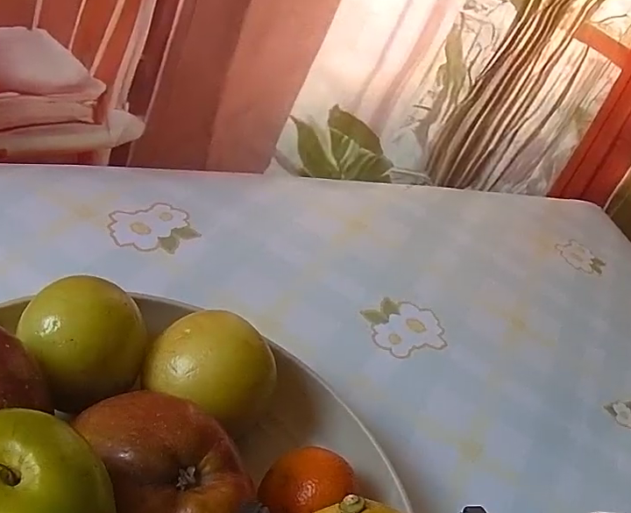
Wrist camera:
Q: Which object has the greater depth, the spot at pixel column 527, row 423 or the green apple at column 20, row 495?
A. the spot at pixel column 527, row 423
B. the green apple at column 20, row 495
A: A.
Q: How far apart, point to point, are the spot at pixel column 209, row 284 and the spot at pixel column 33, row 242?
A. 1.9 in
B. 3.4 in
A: B.
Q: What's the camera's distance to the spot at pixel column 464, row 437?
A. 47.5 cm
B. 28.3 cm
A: B.
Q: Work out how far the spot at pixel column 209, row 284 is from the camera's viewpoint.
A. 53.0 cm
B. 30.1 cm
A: B.
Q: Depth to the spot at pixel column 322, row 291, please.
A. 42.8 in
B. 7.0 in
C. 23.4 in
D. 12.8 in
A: D.
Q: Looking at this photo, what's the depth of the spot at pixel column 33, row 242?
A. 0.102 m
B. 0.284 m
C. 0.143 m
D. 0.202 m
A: B.
